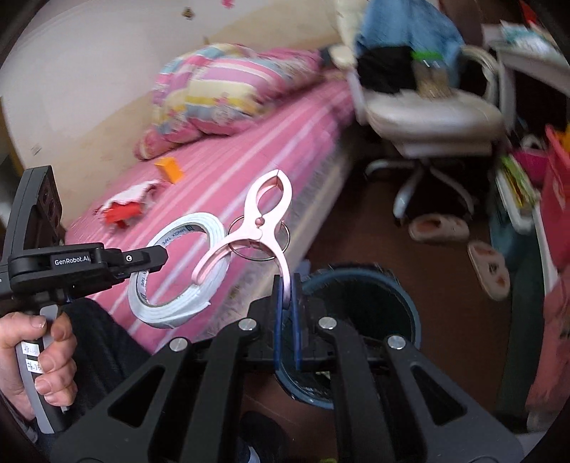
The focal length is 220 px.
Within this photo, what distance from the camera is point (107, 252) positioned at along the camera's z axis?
12.0 centimetres

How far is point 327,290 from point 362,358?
0.400m

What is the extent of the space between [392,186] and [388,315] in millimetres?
791

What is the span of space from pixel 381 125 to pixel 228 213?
49.4 centimetres

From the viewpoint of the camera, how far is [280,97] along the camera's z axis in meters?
0.817

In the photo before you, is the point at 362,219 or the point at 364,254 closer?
the point at 364,254

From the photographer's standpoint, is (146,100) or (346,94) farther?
(146,100)

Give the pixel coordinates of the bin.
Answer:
(406, 299)

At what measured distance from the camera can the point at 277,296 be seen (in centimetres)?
10.3

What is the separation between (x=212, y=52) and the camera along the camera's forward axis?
69.3cm

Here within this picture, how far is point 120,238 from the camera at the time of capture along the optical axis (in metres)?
0.454

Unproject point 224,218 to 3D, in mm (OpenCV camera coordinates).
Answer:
(-130, -23, 451)

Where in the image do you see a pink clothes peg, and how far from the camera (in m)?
(258, 228), 0.138 m

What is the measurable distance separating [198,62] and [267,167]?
0.653 metres

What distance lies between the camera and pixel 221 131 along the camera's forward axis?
76.7 centimetres

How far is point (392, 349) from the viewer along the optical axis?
2.53 inches

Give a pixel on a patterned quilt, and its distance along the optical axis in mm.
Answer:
(221, 93), 642 mm

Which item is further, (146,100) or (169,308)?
(146,100)

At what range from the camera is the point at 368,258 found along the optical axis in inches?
30.24

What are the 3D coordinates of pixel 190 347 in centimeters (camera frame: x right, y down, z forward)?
(-3.5, 4.4, 6.7)
